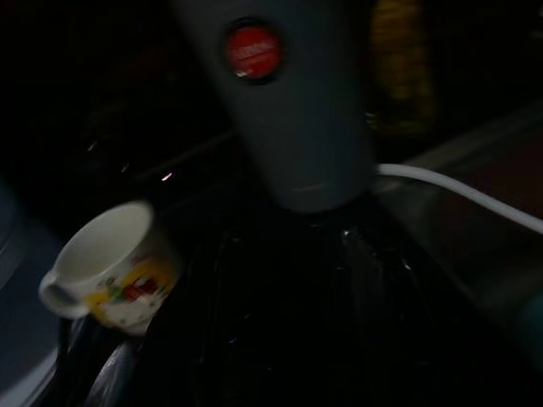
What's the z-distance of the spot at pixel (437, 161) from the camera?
About 382mm.

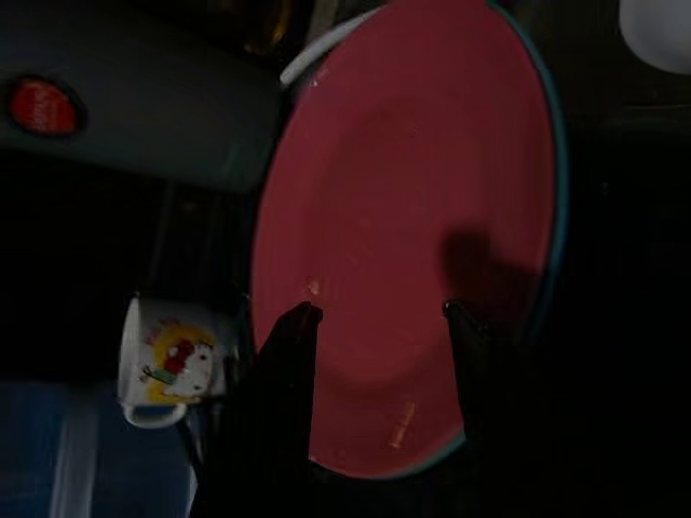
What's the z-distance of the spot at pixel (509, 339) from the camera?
About 85mm.

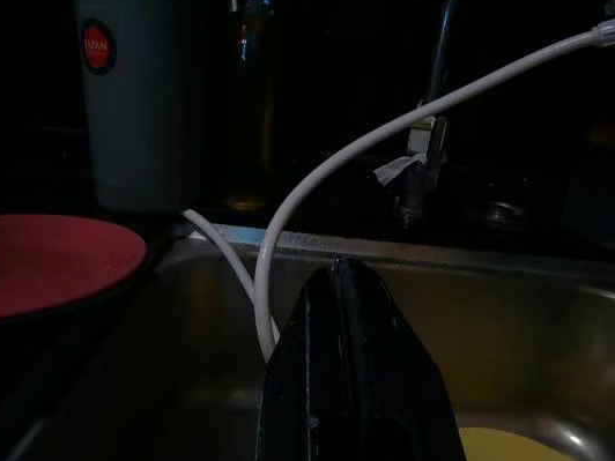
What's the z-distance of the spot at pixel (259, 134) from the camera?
About 489mm.

